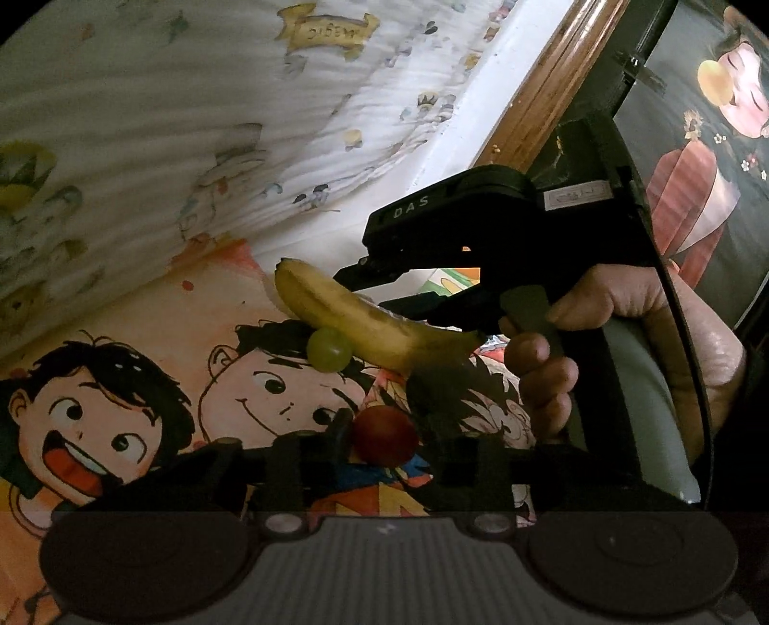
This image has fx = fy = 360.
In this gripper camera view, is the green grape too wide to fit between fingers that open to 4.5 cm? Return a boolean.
false
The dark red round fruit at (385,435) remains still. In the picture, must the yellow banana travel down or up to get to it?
down
